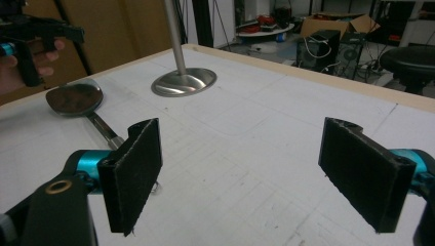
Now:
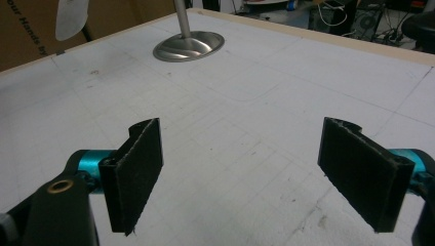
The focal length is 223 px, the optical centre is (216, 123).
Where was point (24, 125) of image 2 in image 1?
[28, 158]
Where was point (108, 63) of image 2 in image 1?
[109, 97]
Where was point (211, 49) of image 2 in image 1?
[205, 85]
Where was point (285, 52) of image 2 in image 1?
[271, 89]
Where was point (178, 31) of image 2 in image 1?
[174, 67]
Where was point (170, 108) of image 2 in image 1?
[167, 141]
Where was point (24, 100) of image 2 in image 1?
[28, 133]
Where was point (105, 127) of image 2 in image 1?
hidden
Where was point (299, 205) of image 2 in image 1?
[281, 231]
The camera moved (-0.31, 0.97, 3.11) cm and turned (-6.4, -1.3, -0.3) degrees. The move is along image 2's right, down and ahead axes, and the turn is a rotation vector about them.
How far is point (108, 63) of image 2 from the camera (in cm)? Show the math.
Match in image 1: (109, 97)
Lens distortion: small
Without the rotation = (109, 97) rotated by (6.4, 1.3, 0.3) degrees = (113, 71)
Shift in y = 71 - 63 = 8 px, too small to triangulate
Estimated depth: about 44.8 cm
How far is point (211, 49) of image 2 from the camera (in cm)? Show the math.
Match in image 1: (205, 85)
Lens distortion: small
Without the rotation = (205, 85) rotated by (6.4, 1.3, 0.3) degrees = (210, 59)
Shift in y = 59 - 49 = 10 px
Pixels from centre = 59 - 123 = -64 px
Depth = (focal length * move down - pixels from centre * move ahead) / shift = (223 * 0.97 - (-64) * 3.11) / 10 = (216.31 - (-199.04)) / 10 = 415.35 / 10 = 41.5 cm
